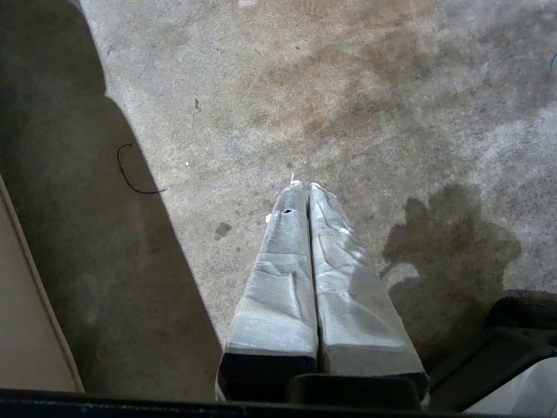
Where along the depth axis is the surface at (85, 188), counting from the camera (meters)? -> ~0.572 meters.
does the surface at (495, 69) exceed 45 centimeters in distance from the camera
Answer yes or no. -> Yes.
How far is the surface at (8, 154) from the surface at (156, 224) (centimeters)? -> ~25.9 centimeters.
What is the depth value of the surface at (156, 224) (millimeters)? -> ~570 millimeters.
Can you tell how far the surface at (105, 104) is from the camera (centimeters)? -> ~57.1 centimeters.
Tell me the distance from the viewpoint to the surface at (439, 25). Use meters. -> ~0.561 meters.
